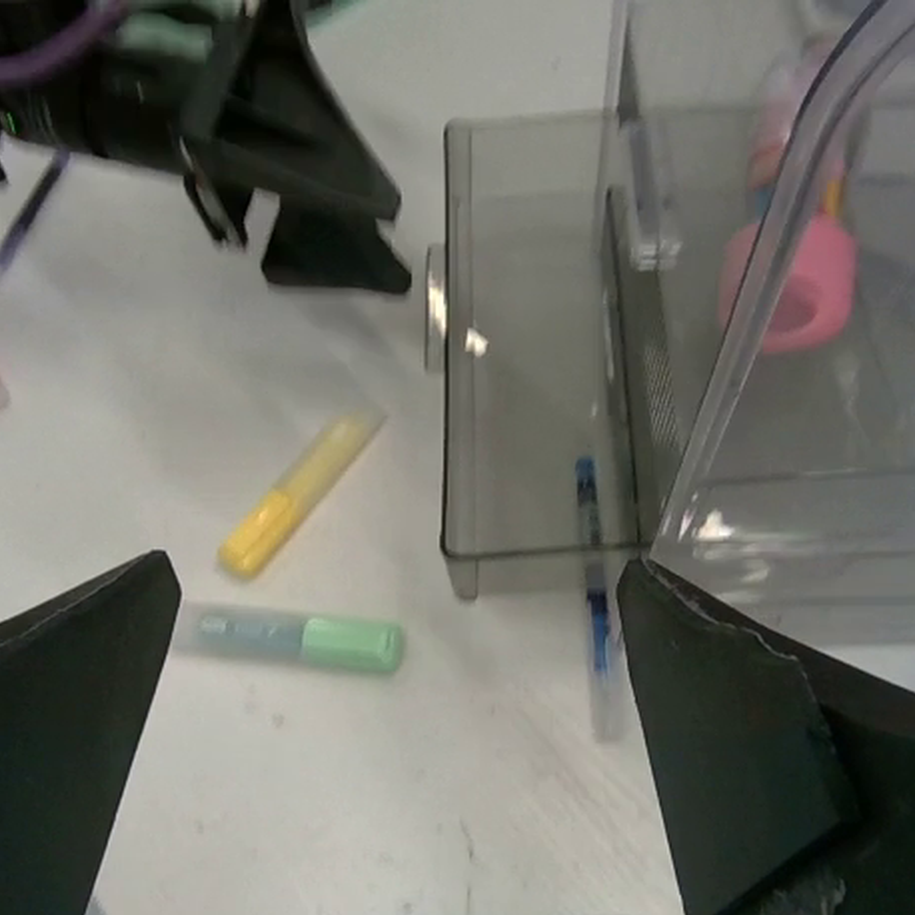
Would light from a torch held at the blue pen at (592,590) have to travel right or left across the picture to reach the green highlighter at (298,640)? left
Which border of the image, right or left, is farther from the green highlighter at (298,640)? right
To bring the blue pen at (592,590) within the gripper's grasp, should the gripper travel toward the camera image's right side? yes
